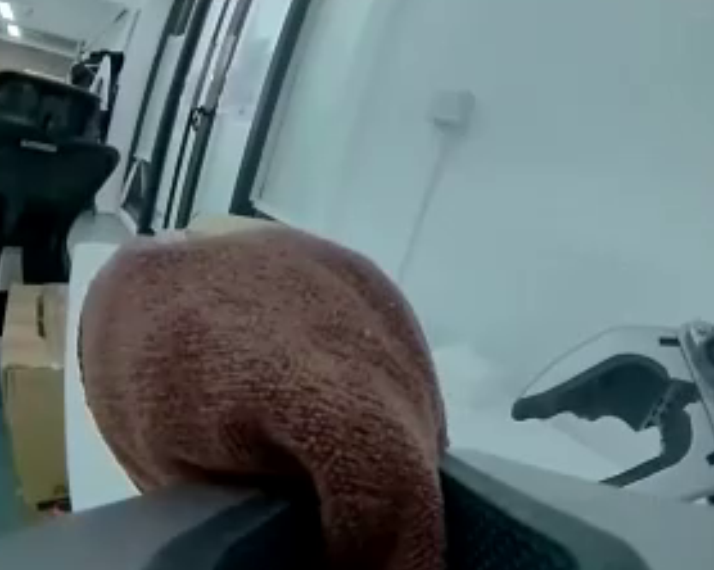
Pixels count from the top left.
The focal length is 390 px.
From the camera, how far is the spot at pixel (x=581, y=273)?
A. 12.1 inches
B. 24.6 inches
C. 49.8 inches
B.
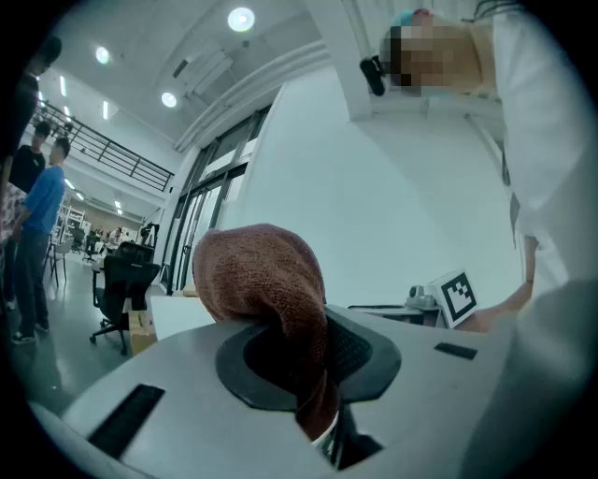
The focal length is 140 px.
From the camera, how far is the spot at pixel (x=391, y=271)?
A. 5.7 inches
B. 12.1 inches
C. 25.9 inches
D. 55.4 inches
C.
